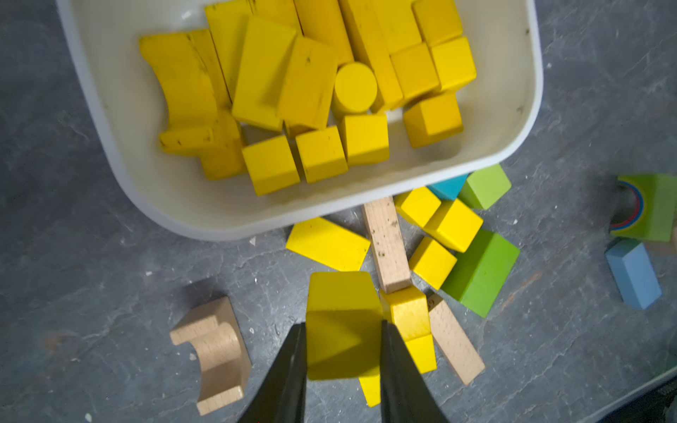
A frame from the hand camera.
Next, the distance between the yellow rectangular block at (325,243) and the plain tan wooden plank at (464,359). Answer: 156 millimetres.
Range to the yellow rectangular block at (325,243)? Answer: 180 millimetres.
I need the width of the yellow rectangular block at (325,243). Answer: 30 millimetres.
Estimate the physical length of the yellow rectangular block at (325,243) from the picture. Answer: 60 millimetres.
